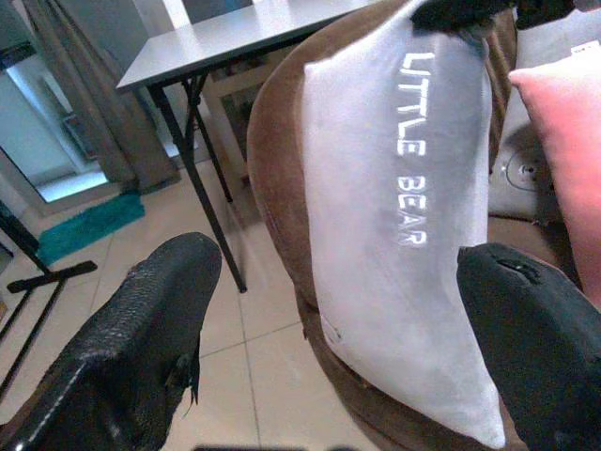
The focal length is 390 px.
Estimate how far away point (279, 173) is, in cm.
56.8
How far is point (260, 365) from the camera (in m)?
1.035
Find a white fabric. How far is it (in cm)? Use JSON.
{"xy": [397, 107], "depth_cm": 32.0}
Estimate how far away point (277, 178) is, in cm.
56.6
